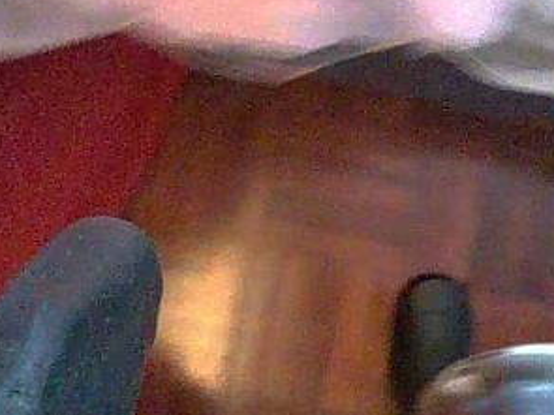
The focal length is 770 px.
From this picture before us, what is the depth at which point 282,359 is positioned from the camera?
66.6cm

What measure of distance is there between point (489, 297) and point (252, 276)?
20.8cm

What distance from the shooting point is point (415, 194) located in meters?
0.66

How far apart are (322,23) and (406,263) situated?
42.4 centimetres

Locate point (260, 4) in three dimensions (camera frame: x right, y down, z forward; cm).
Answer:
(-0.6, -6.8, 25.7)

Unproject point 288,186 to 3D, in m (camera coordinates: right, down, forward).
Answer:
(0.009, -0.017, 0.676)

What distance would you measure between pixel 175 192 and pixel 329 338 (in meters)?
0.19

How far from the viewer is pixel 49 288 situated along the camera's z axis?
0.257 feet

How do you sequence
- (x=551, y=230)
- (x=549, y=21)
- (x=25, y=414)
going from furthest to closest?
1. (x=551, y=230)
2. (x=549, y=21)
3. (x=25, y=414)

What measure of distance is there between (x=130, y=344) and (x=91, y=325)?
0.01m

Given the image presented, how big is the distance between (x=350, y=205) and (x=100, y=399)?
0.59m

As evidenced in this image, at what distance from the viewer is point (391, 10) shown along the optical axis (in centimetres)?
26.4

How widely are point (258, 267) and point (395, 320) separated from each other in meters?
0.13

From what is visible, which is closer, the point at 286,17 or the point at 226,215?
the point at 286,17

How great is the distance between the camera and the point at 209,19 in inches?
10.55

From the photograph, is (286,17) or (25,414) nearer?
(25,414)

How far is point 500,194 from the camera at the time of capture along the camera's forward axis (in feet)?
2.13

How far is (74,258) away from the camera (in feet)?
0.28

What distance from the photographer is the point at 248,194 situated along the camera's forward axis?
26.82 inches

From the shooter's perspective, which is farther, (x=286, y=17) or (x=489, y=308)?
(x=489, y=308)

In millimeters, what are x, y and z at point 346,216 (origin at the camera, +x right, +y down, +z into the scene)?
(60, 9, 668)

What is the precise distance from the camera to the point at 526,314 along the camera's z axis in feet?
2.10

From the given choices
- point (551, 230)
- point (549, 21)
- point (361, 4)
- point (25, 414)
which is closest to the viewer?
point (25, 414)
